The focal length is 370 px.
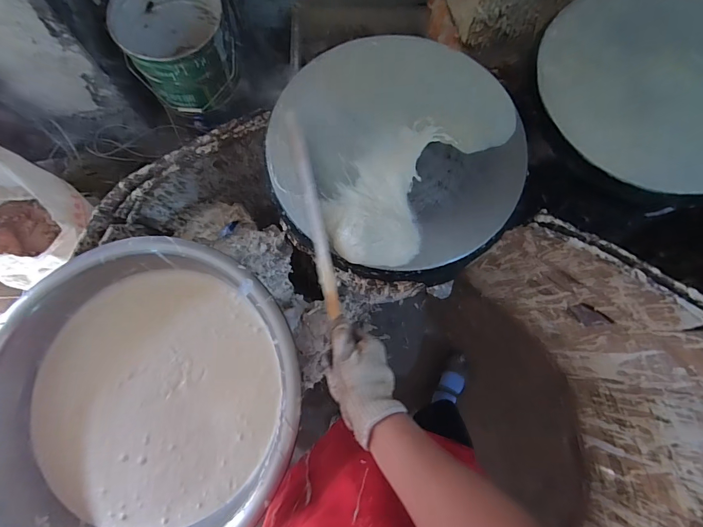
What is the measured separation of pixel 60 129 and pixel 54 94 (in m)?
0.153

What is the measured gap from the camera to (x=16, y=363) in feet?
2.021

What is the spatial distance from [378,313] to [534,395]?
633mm

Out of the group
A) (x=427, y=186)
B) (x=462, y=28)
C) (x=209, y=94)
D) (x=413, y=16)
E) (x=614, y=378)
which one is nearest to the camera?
(x=427, y=186)

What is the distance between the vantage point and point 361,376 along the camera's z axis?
1.356 ft

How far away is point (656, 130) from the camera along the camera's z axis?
0.582 meters

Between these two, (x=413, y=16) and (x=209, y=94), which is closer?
(x=209, y=94)

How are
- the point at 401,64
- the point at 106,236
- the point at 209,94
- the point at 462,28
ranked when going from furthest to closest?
the point at 209,94 > the point at 462,28 > the point at 106,236 > the point at 401,64

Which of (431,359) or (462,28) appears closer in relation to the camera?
(462,28)

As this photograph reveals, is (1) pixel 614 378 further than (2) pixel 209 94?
No

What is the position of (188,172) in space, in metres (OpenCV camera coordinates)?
(-0.344, -0.193, 0.783)

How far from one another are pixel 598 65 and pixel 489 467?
127.2 centimetres

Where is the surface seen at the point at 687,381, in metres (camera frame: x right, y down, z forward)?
(0.697, 0.244, 0.769)

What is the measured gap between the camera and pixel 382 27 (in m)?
1.459

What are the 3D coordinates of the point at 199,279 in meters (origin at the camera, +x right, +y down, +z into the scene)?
(-0.277, 0.030, 0.677)

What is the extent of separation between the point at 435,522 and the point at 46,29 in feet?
4.978

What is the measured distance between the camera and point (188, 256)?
627 millimetres

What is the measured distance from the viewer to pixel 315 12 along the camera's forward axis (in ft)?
4.580

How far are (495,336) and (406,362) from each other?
0.341 m

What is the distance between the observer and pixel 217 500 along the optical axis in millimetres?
605

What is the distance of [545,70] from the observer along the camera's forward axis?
23.17 inches

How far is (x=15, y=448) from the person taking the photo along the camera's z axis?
1.975 ft

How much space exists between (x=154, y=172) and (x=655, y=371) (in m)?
1.169
